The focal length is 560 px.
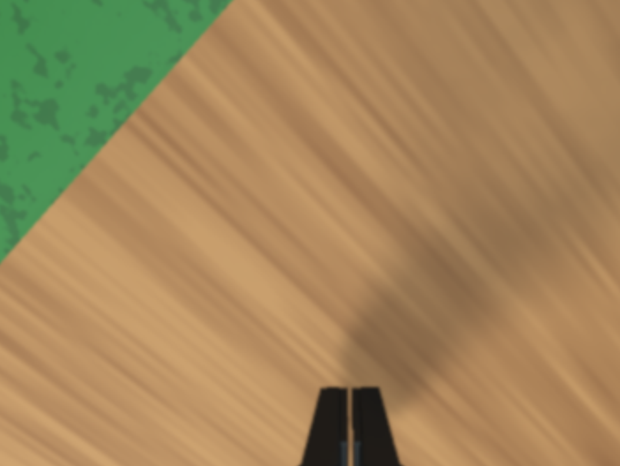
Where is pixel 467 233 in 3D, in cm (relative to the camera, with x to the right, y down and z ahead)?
(3.1, 0.1, 10.8)

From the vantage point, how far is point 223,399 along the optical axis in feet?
0.392

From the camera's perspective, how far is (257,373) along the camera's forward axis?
4.63 inches

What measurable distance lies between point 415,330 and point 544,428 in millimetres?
40

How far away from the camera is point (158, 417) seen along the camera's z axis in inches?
4.76

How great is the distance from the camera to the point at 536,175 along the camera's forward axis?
105 millimetres

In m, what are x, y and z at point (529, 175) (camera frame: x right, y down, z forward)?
(0.041, -0.010, 0.105)

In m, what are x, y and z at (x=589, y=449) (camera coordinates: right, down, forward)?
(0.066, 0.051, 0.122)

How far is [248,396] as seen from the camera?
0.119 m

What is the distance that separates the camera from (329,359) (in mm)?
116

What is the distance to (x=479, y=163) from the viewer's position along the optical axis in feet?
0.344

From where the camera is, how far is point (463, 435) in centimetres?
12.1

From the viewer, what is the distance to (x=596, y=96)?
3.98 inches
